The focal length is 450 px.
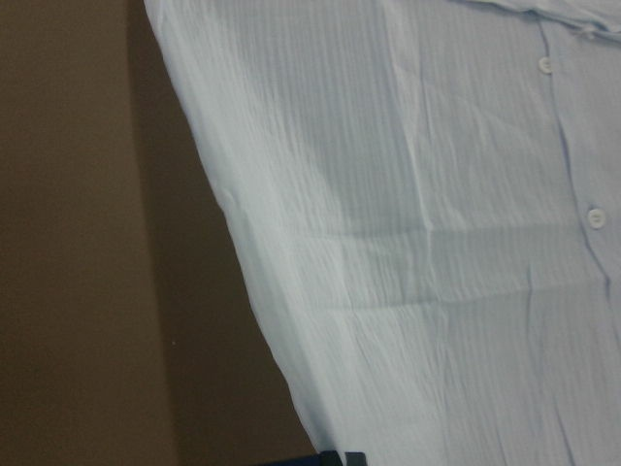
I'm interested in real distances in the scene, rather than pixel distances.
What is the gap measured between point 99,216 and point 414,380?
7.69 inches

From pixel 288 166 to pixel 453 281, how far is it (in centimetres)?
12.0

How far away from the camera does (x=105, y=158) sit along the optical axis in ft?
0.811

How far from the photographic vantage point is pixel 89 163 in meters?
0.245

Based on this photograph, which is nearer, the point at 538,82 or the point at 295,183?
the point at 295,183

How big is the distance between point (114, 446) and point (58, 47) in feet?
0.717

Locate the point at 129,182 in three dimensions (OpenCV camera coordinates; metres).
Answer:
(-0.099, -0.029, 0.247)

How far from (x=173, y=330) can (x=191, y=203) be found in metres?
0.069

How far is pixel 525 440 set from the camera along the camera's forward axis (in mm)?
260

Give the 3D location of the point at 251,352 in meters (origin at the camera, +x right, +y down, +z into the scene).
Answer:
(-0.032, 0.062, 0.241)

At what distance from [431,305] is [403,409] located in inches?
2.38

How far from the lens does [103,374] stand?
0.226m

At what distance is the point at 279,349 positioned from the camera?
183 mm

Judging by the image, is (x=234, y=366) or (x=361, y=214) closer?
(x=234, y=366)

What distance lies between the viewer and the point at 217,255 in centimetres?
24.7

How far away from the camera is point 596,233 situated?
0.291 metres

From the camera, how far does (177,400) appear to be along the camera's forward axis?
0.230m

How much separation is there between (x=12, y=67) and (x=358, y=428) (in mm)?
275

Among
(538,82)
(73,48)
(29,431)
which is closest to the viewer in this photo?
(29,431)

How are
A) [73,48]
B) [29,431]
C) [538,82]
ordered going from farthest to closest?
[538,82] > [73,48] > [29,431]

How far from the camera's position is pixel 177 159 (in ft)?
0.835

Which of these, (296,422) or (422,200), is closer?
(296,422)

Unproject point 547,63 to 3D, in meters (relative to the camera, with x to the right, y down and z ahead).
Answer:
(0.163, -0.118, 0.310)
